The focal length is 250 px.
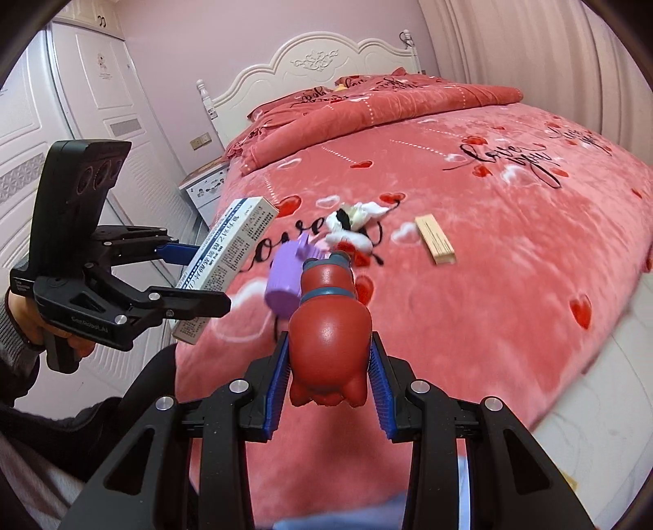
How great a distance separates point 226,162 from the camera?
1535 mm

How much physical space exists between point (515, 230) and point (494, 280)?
0.114 m

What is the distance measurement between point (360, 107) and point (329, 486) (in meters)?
1.071

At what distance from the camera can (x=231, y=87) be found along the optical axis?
1448 millimetres

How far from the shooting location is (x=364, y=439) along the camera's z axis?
18.2cm

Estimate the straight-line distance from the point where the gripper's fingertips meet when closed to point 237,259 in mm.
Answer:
82

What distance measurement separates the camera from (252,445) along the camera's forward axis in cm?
19.6

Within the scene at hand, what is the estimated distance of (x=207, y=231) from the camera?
5.977 ft

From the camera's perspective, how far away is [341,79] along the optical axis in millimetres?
1592

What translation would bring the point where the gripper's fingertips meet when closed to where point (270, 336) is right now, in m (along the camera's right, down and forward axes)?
(-0.065, 0.032, 0.152)

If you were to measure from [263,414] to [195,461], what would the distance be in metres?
0.225

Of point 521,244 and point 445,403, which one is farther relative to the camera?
point 521,244

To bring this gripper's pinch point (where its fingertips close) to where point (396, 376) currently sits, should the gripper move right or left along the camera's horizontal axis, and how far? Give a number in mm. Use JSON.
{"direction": "right", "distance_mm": 25}

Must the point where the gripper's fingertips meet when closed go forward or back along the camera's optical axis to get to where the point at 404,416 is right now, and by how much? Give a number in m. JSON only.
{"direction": "back", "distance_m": 0.062}

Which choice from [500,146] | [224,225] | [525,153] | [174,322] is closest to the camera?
[174,322]

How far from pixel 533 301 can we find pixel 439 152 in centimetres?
47.7

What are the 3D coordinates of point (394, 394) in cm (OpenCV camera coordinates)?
(2.3, 3.9, 7.5)

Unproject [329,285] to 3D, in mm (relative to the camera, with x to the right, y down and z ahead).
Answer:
(2, 4, 125)

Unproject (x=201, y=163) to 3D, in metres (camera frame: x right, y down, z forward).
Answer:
(-1.048, -0.957, 1.793)

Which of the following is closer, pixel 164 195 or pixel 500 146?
pixel 500 146

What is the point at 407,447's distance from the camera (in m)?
0.172

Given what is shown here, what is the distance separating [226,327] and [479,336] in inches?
11.70

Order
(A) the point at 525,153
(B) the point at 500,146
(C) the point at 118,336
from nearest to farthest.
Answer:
(C) the point at 118,336 → (A) the point at 525,153 → (B) the point at 500,146

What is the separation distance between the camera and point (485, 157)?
0.464m

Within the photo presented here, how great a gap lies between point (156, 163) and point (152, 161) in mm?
51

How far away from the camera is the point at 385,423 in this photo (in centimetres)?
7.1

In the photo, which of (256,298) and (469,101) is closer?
(256,298)
